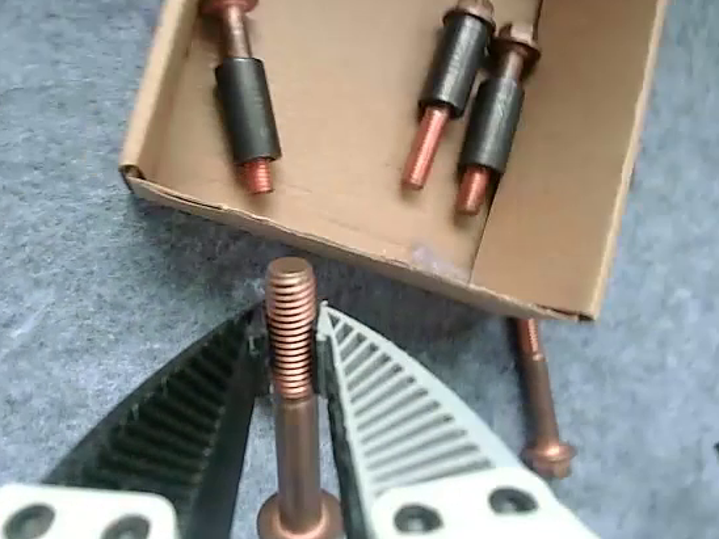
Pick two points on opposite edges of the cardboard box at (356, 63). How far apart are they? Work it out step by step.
Real size ~ 15.5 cm
Edges: (162, 19), (639, 129)
Size in the image = sqrt((639 - 162)**2 + (129 - 19)**2) = 490 px
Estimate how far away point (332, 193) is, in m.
0.225
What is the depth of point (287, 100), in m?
0.223
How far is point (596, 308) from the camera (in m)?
0.187
